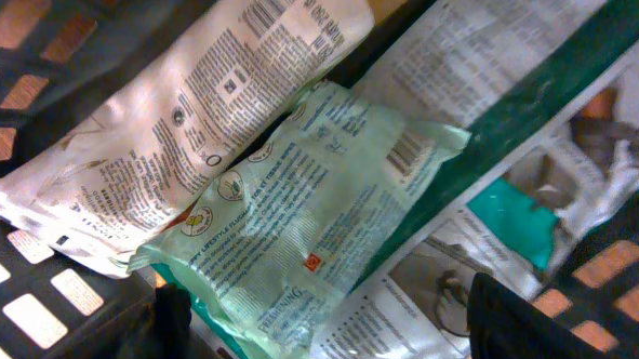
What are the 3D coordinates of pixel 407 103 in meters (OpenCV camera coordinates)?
(0.038, -0.033, 0.154)

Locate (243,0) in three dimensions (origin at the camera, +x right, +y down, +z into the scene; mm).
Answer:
(-28, -65, 127)

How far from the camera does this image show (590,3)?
0.143 meters

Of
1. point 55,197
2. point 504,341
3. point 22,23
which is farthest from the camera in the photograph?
point 55,197

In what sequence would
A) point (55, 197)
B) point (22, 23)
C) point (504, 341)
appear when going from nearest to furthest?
point (504, 341) → point (22, 23) → point (55, 197)

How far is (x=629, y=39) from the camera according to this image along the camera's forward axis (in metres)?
0.143

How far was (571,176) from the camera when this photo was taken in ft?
0.502

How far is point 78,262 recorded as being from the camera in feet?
0.586

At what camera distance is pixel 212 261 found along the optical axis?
12.9 centimetres

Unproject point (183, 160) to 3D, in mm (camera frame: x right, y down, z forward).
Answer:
(-57, -8, 145)

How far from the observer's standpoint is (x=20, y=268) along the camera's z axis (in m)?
0.160

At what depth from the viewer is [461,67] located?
149 mm

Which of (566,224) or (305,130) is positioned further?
(566,224)

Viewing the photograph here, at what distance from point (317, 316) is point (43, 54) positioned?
0.156 meters

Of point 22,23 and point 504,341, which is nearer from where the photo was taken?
point 504,341

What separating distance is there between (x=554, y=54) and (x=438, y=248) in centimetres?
9.5

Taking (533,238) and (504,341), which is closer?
(504,341)

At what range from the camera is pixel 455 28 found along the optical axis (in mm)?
149

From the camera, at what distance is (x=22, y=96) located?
0.501 feet

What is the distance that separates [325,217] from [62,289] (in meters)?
0.140

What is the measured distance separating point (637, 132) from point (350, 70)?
0.125 m

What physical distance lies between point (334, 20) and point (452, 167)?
80 millimetres

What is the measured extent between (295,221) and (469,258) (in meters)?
0.083
